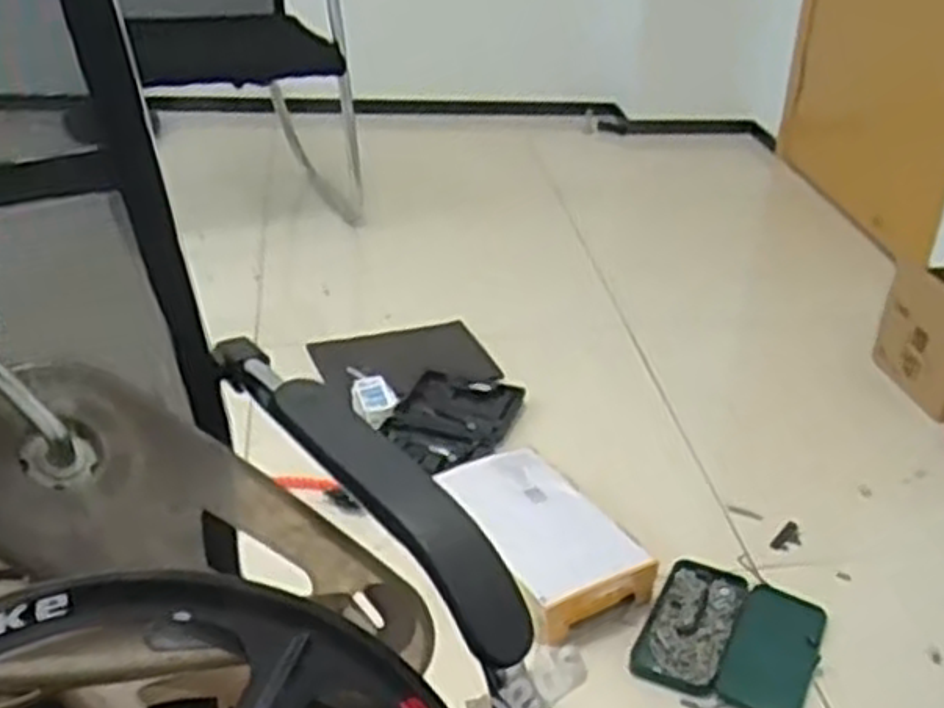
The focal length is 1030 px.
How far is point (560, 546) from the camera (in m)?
1.539
